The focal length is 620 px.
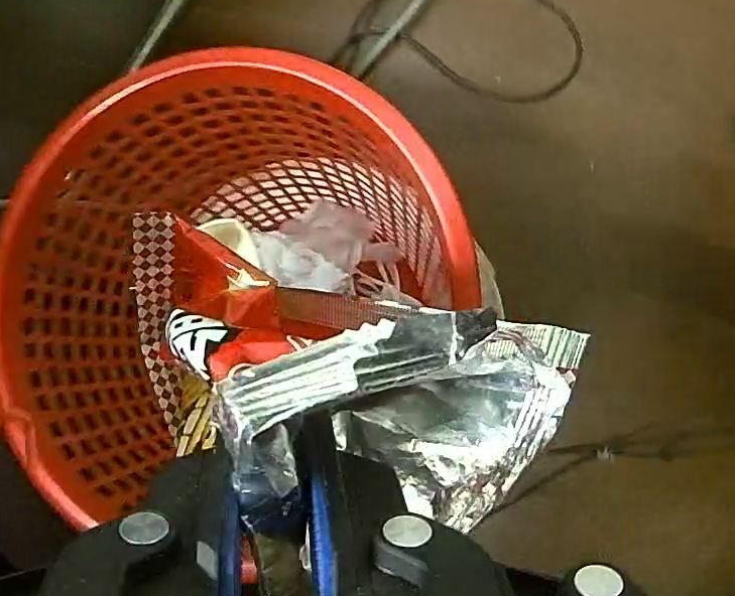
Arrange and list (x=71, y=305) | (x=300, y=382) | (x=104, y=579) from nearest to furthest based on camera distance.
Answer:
(x=104, y=579) → (x=300, y=382) → (x=71, y=305)

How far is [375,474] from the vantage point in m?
0.097

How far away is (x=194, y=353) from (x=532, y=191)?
54.0 centimetres

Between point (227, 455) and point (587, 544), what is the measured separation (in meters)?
0.577

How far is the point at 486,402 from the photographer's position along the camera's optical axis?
0.403ft

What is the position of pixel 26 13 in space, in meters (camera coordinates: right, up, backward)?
(-0.525, 0.447, -0.794)

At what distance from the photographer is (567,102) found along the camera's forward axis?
23.98 inches

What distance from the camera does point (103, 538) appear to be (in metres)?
0.073

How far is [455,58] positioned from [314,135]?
1.427 ft

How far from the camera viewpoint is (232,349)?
0.417ft

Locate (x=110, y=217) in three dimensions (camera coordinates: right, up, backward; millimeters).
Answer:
(-124, 38, -281)

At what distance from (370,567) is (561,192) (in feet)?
1.893

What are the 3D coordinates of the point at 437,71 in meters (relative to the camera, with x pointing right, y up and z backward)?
(0.080, 0.242, -0.639)

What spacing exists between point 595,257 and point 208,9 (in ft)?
1.798

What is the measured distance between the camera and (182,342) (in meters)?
0.124

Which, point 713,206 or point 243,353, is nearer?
point 243,353

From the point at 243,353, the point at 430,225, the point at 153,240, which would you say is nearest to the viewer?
the point at 243,353

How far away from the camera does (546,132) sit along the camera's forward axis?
61.0cm

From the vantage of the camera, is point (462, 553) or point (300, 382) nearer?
point (462, 553)

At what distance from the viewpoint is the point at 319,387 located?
0.101m

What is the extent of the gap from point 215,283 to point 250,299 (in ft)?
0.046

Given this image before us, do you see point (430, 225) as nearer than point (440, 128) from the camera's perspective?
Yes

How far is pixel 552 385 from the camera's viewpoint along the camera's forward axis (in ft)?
0.426
